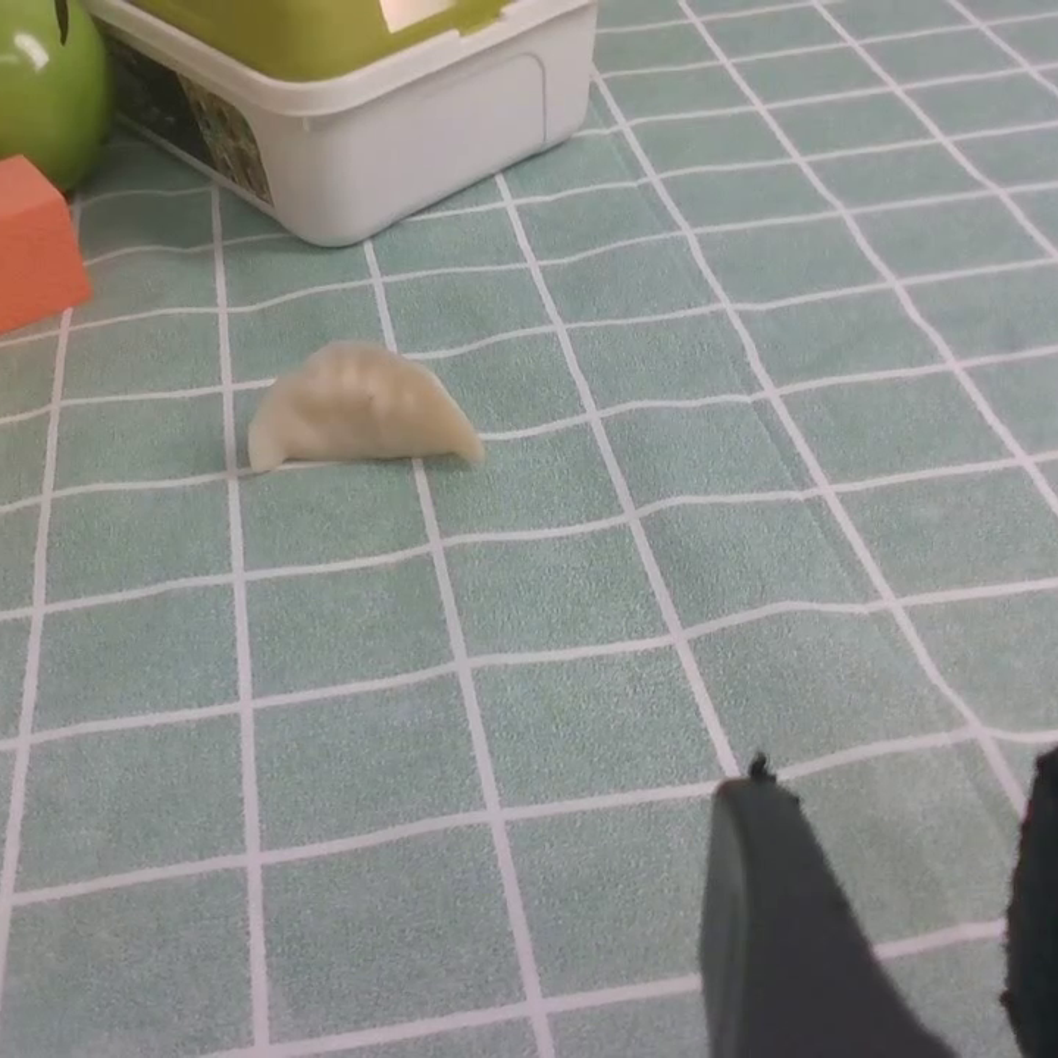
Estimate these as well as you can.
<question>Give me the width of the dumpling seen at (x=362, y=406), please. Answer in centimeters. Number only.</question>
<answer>2.9</answer>
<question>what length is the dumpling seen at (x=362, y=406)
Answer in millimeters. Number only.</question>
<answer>50</answer>
